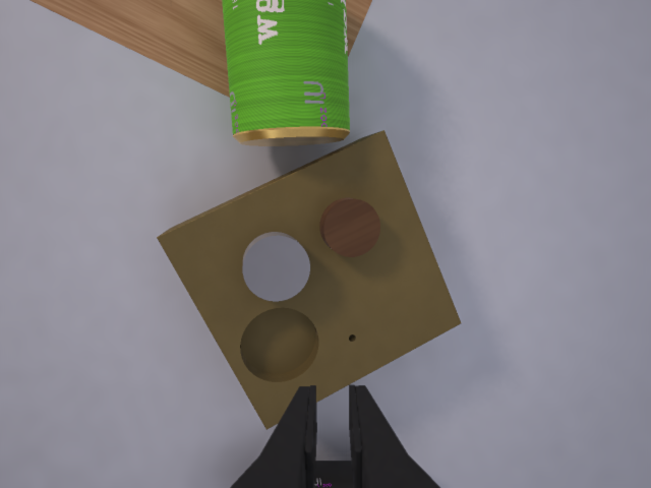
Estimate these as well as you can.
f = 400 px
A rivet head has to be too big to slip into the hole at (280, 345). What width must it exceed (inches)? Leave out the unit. 2
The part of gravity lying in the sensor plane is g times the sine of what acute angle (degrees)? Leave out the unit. 15
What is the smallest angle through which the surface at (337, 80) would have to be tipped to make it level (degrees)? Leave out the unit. 42
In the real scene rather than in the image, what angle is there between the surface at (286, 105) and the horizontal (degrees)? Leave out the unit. 11
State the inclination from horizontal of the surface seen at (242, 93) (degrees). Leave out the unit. 54
